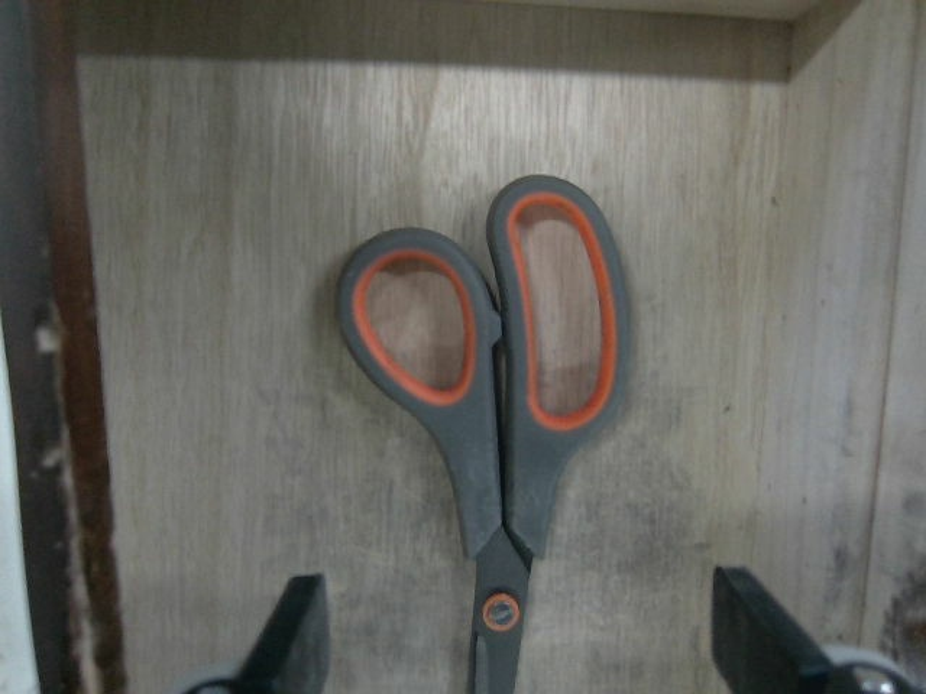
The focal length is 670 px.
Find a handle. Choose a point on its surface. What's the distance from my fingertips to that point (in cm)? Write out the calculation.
Where the fingertips would meet: at (516, 591), depth ≈ 16.0 cm
Handle: at (541, 437), depth ≈ 18.2 cm
Forward = object depth - fingertip depth = 18.2 - 16.0 = 2.2 cm
Right of the fingertips ≈ 0.9 cm
Down from the fingertips ≈ -3.4 cm
Total distance = √(forward² + right² + down²) = √(2.2² + 0.9² + (-3.4)²) = 4.1 cm
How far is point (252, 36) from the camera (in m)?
0.17
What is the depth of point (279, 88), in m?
0.18
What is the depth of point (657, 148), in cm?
17.9
